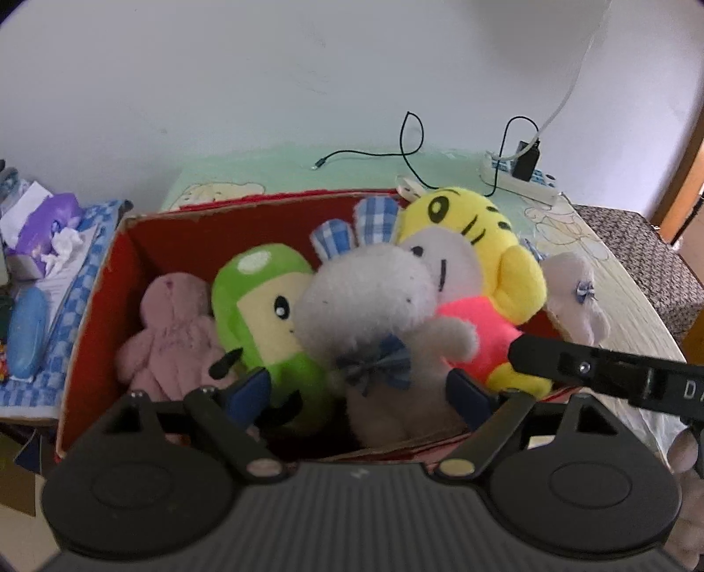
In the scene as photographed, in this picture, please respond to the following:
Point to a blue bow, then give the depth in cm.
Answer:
(397, 364), 15.6 cm

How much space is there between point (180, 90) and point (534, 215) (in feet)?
2.172

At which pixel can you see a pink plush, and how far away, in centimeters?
(172,330), 19.5 centimeters

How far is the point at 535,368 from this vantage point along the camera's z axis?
0.428ft

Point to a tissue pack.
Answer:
[44, 229]

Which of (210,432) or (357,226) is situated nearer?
(210,432)

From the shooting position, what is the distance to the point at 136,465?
0.048 m

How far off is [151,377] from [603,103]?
1.039m

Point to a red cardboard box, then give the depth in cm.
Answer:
[92,310], 14.7 cm

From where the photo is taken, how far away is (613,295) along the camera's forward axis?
0.395m

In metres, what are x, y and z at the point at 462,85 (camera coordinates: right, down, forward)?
(0.196, -0.411, 0.531)

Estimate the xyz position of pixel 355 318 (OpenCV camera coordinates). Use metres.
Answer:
(-0.004, 0.012, 0.153)

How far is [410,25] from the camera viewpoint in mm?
423

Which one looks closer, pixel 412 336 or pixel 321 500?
pixel 321 500

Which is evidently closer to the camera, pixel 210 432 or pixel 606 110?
pixel 210 432

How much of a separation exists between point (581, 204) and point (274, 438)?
108.4cm

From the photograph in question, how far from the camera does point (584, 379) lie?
0.110m

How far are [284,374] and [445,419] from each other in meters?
0.092

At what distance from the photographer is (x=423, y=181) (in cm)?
53.7

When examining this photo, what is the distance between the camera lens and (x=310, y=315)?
0.529 feet

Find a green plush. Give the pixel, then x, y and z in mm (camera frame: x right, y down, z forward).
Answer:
(269, 317), at (-55, 14, 185)

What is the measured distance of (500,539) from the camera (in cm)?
4.0
